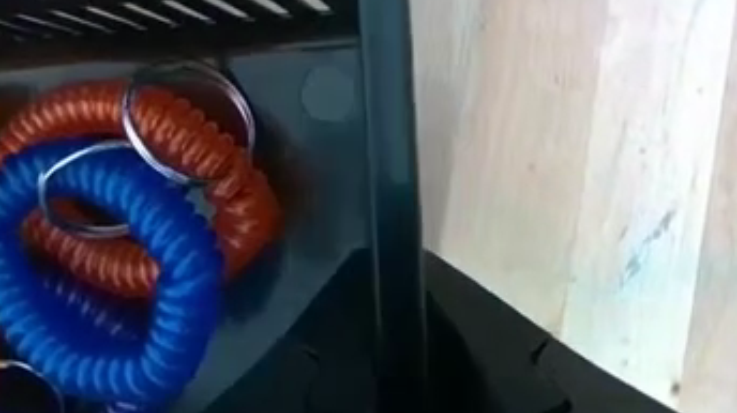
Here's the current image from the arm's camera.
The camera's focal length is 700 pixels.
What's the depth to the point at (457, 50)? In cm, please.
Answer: about 28.7 cm
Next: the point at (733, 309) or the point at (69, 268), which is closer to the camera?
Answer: the point at (69, 268)
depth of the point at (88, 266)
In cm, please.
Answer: about 15.9 cm
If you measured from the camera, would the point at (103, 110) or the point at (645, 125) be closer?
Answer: the point at (103, 110)
